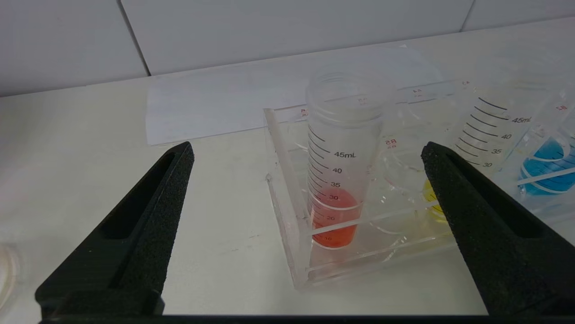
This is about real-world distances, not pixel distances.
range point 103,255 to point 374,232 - 17 centimeters.
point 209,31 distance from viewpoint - 31 centimeters.
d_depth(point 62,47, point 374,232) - 9 centimeters.
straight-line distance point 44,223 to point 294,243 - 18 centimeters.
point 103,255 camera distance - 7 centimeters.
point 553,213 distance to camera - 21 centimeters.
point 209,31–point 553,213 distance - 34 centimeters.
